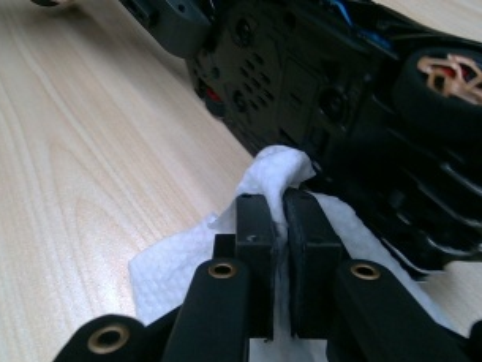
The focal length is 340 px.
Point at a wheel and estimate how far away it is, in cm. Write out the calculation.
Position in the image: (455, 90)
Endpoints: (439, 140), (472, 51)
Span in the image = √((472 - 439)² + (140 - 51)²) = 95 px
Real span ≈ 1.7 cm
Depth = focal length · real span / span in the image = 340 · 1.7 / 95 = 6.1 cm
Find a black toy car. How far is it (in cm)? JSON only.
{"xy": [427, 117], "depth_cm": 6.3}
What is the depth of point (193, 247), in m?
0.106
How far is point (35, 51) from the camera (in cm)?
20.8
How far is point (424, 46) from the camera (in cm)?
6.6
